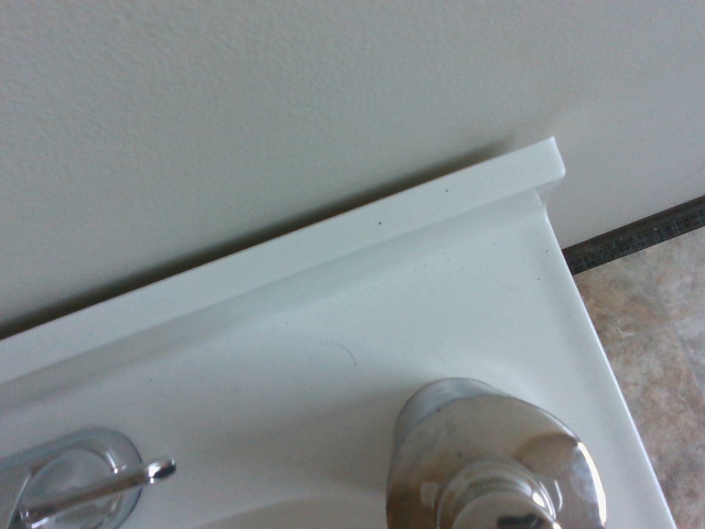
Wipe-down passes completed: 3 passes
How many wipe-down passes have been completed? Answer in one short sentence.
3 passes have been completed.
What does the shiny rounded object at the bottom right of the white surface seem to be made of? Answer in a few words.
Polished, silver-coloured metal
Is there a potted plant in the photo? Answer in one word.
No
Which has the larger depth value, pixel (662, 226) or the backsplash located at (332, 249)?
Pixel (662, 226).
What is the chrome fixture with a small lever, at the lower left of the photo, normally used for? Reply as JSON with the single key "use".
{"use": "turning water on and off"}
